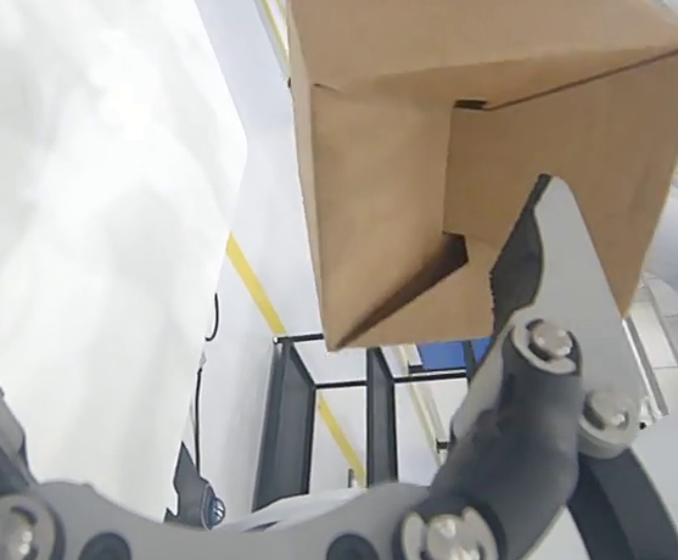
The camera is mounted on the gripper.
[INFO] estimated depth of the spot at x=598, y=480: 0.089m
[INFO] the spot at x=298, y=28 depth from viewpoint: 0.132m
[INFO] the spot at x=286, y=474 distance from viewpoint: 2.208m
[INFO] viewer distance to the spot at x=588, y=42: 0.117m
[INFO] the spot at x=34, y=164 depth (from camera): 0.331m
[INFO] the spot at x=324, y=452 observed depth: 2.778m
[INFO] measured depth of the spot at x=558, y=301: 0.105m
